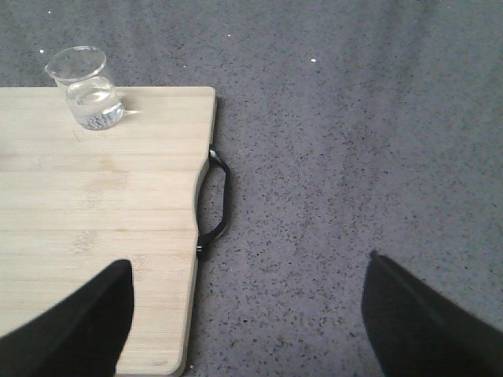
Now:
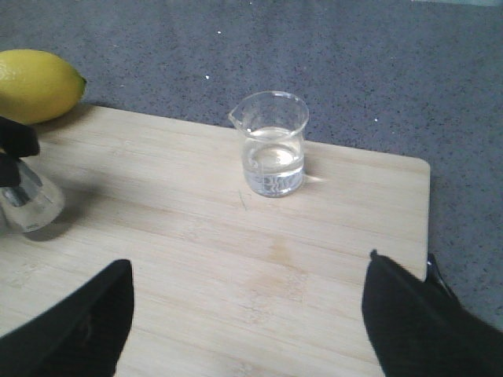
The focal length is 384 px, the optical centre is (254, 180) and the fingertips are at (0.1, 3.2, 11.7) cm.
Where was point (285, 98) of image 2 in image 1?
[87, 50]
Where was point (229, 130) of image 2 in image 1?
[60, 88]
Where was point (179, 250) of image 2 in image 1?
[27, 178]
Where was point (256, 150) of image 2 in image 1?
[80, 96]
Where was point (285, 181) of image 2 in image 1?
[108, 116]
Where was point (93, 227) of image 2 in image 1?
out of view
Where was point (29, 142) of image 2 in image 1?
out of view
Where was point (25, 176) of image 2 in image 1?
out of view
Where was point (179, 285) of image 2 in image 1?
[30, 199]
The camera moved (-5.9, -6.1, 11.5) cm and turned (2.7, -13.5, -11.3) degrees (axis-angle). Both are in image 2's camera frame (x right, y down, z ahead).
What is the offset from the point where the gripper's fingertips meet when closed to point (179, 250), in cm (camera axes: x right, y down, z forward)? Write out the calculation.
Match in image 1: (27, 178)
Lens distortion: small
Corrected for the turn = (27, 178) rotated by (-2.7, 13.5, 11.3) degrees = (138, 164)
Disparity in y = 164 - 250 = -86 px
Pixels from centre = 164 - 180 = -16 px
Depth = (focal length * move down - pixels from centre * move ahead) / disparity = (384 * (-6.1) - (-16) * 11.5) / (-86) = (-2342.4 - (-184)) / (-86) = -2158.4 / (-86) = 25.1 cm
Right of the camera = (x - centre x) * depth / focal length = (179 - 254) * 25.1 / 384 = -4.9 cm
Down from the camera = (y - centre y) * depth / focal length = (250 - 180) * 25.1 / 384 = 4.6 cm
Offset = (right, down, depth) - fingertips = (-4.9, 4.6, 25.1) - (0.1, 3.2, 11.7) = (-5.0, 1.4, 13.4) cm
If I closed now, would that point be between the fingertips? no
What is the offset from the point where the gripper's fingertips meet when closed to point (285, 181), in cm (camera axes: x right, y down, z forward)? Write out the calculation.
Match in image 1: (108, 116)
Lens distortion: small
Corrected for the turn = (108, 116) rotated by (-2.7, 13.5, 11.3) degrees = (217, 120)
Disparity in x = 217 - 285 = -68 px
Pixels from centre = 217 - 254 = -37 px
Depth = (focal length * move right - pixels from centre * move ahead) / disparity = (384 * (-5.9) - (-37) * 11.5) / (-68) = (-2265.6 - (-425.5)) / (-68) = -1840.1 / (-68) = 27.1 cm
Right of the camera = (x - centre x) * depth / focal length = (285 - 254) * 27.1 / 384 = 2.2 cm
Down from the camera = (y - centre y) * depth / focal length = (181 - 180) * 27.1 / 384 = 0.1 cm
Offset = (right, down, depth) - fingertips = (2.2, 0.1, 27.1) - (0.1, 3.2, 11.7) = (2.1, -3.1, 15.4) cm
If I closed now, would that point be between the fingertips? no
